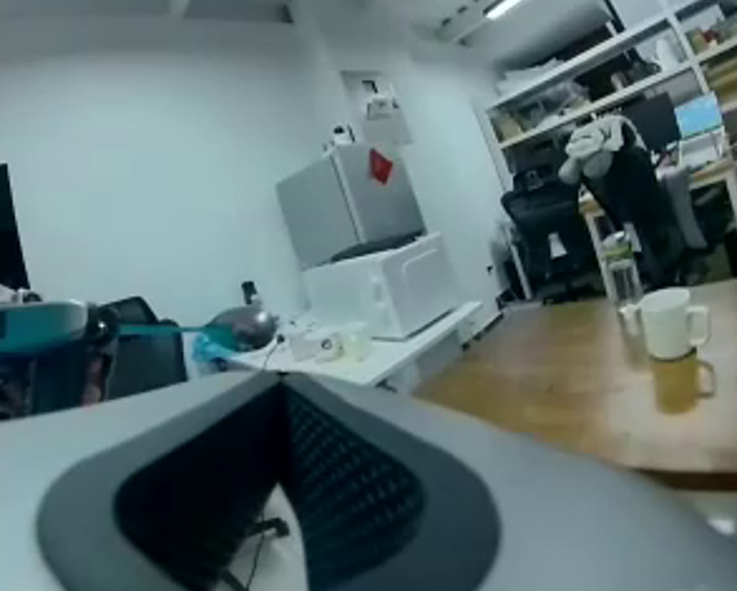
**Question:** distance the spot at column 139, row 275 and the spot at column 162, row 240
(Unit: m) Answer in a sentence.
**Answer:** The 3D distance between the spot at column 139, row 275 and the spot at column 162, row 240 comes to 0.28m.

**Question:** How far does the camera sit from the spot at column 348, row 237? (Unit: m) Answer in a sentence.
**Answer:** The z-distance from the camera to the spot at column 348, row 237 is 2.50m.

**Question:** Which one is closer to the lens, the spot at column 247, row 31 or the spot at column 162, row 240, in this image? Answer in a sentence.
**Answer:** Measured from the camera, the closer of the spot at column 247, row 31 and the spot at column 162, row 240 is the spot at column 162, row 240.

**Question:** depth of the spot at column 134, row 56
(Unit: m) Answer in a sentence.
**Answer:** The depth at the spot at column 134, row 56 is 2.07m.

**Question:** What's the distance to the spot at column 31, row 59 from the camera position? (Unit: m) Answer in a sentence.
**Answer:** From where the picture was taken, the spot at column 31, row 59 is about 1.61m away.

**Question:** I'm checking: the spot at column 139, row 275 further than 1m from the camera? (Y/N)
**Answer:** Y

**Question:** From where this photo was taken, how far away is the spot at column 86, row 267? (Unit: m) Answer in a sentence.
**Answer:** Looking through the camera, the spot at column 86, row 267 is about 1.98m away.

